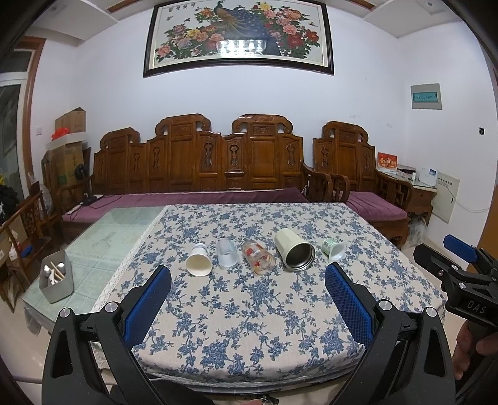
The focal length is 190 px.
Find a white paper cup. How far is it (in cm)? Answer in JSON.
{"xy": [199, 261], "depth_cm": 47.9}
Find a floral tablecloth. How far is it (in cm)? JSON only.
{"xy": [249, 311], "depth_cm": 38.3}
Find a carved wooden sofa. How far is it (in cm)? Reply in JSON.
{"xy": [199, 162], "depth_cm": 156.9}
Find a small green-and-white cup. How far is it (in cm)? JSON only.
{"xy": [334, 249], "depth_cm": 53.5}
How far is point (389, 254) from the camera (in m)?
0.541
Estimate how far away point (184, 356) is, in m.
0.267
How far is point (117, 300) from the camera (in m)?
0.364
